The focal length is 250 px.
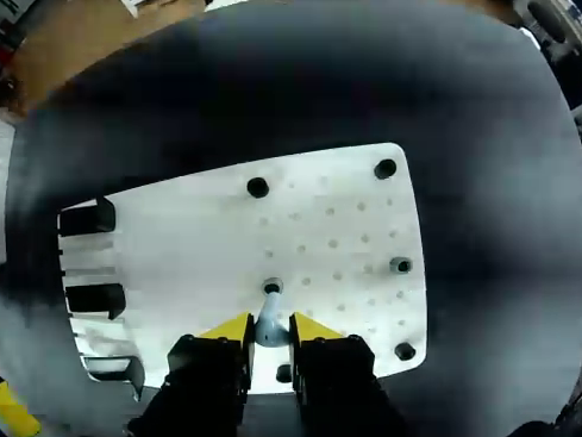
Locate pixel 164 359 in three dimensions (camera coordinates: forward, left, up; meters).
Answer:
(0.149, 0.093, -0.104)

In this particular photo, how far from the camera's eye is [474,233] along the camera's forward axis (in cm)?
15.5

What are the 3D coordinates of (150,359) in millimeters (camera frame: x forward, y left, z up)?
(149, 107, -108)

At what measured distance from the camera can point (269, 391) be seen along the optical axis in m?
0.145

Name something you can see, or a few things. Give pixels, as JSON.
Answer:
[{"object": "small pale earbud", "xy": [268, 319]}]

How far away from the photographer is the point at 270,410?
14.7cm

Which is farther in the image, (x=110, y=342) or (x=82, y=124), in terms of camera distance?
(x=82, y=124)

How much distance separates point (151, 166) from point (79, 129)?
0.124 m

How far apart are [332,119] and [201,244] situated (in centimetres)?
12.3

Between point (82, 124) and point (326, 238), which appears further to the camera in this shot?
point (82, 124)

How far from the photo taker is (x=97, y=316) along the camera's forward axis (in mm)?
153

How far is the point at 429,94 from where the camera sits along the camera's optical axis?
6.56 inches

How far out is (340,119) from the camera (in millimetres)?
166

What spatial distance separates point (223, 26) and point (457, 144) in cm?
23.1

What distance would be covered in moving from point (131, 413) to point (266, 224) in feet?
0.751

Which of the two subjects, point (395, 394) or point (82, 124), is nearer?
point (395, 394)

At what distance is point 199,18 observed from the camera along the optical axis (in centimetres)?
18.6

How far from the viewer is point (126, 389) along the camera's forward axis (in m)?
0.152
